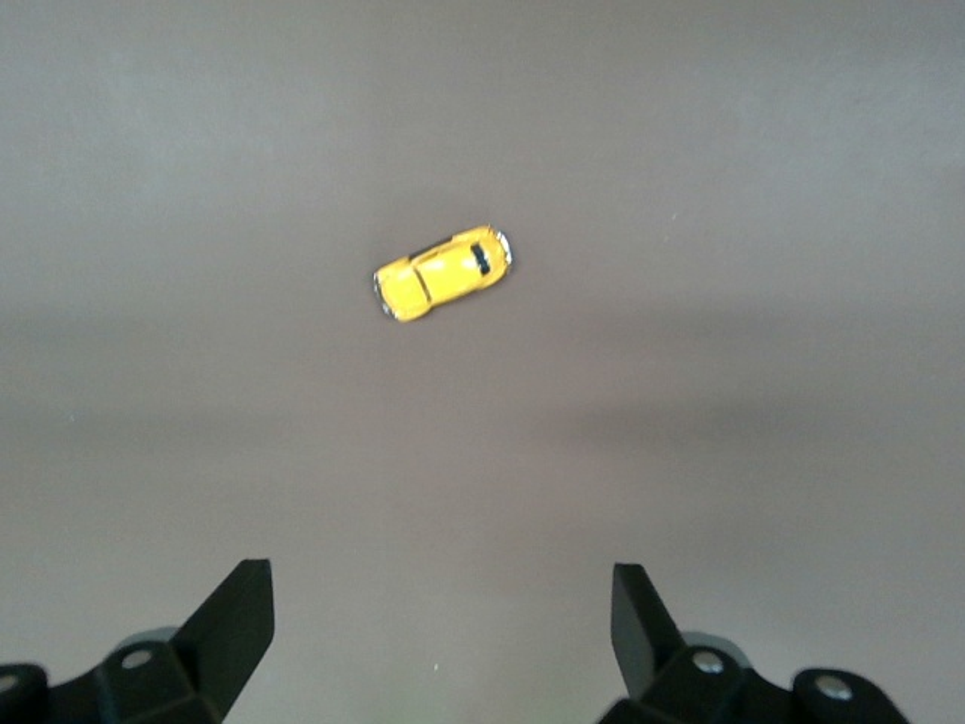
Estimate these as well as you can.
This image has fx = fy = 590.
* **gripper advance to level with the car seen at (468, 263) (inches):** 12.0
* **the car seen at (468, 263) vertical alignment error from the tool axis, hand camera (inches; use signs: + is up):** 4.1
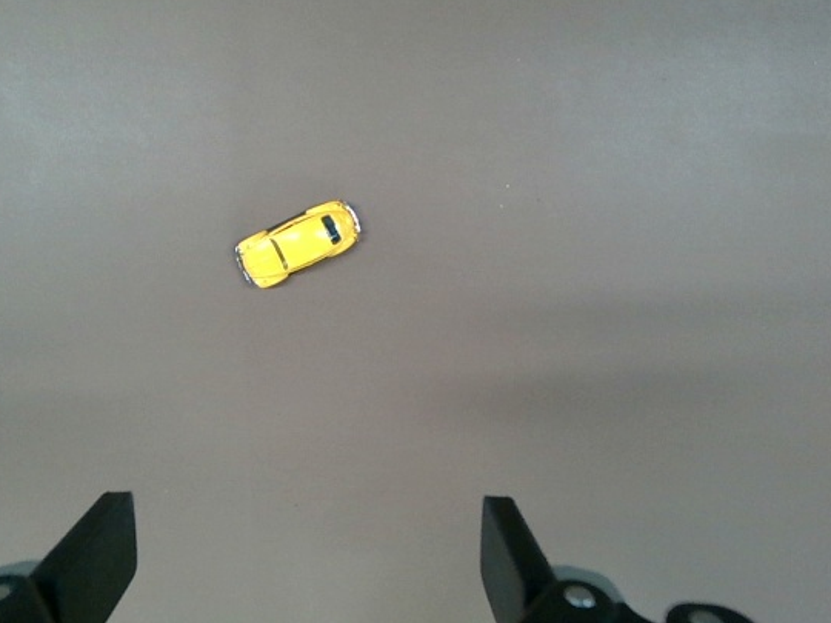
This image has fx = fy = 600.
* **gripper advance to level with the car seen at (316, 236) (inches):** 14.2
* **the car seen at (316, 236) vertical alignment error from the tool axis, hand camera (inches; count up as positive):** 2.7
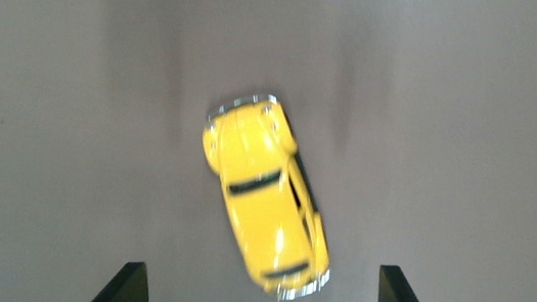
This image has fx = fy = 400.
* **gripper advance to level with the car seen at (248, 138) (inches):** 1.7
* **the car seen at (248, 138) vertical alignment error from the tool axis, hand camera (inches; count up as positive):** 2.0
